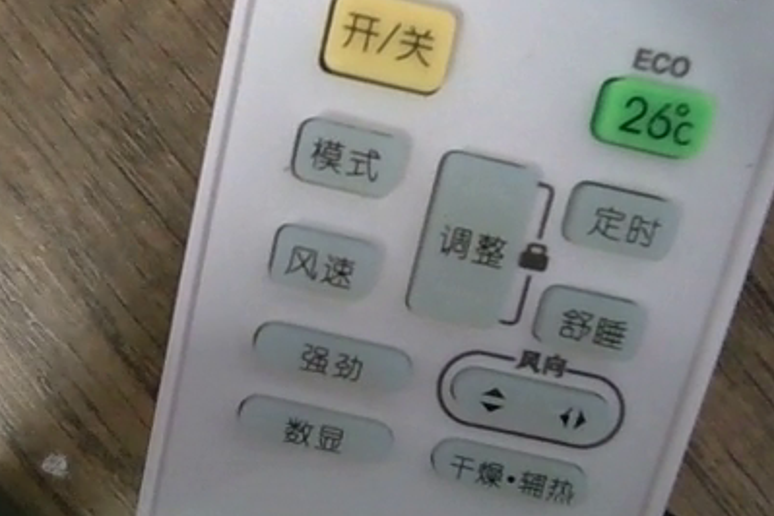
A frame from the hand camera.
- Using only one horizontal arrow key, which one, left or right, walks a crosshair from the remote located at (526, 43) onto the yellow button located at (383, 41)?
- left
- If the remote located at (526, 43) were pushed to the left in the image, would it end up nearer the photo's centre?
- yes
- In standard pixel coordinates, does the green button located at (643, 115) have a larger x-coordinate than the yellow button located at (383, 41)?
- yes
